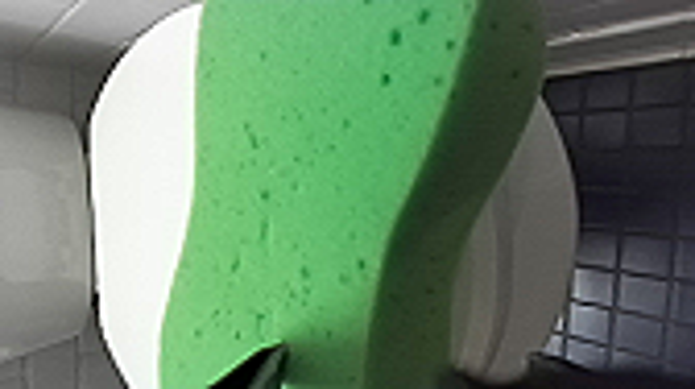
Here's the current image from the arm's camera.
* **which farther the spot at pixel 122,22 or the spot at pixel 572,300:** spot at pixel 572,300
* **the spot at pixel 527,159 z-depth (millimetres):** 161
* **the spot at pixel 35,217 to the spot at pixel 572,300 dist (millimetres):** 738
